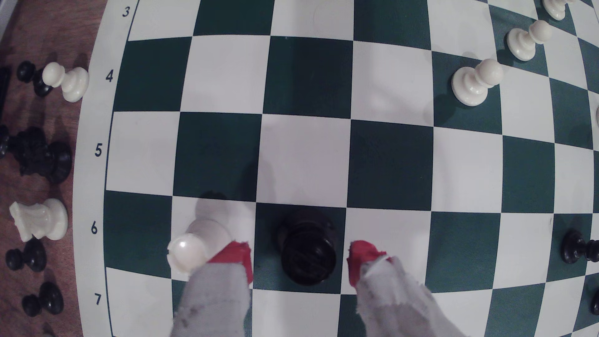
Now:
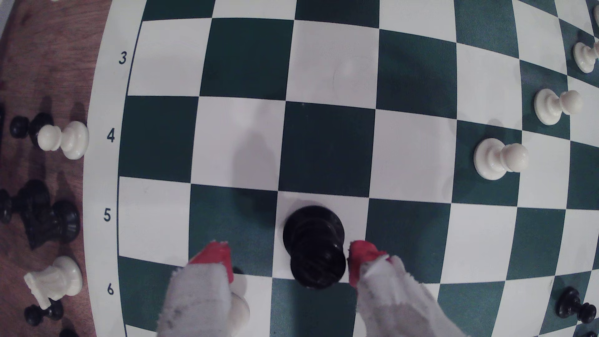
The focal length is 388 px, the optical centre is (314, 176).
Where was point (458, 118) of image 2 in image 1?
[432, 49]
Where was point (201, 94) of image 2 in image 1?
[195, 33]
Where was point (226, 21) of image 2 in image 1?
out of view
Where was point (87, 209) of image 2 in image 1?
[79, 147]
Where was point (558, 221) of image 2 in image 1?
[548, 153]
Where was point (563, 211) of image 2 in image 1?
[552, 144]
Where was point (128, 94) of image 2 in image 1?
[129, 39]
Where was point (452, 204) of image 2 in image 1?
[435, 128]
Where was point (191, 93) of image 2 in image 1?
[185, 34]
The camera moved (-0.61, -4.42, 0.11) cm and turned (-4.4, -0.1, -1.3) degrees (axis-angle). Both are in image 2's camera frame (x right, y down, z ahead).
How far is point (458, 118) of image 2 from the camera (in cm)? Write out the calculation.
Same point in image 1: (432, 49)
Lens distortion: too large to triangulate
Depth by eye ≈ 15.6 cm
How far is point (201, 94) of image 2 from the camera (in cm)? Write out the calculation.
Same point in image 1: (195, 33)
Lens distortion: too large to triangulate
Depth by eye ≈ 15.3 cm
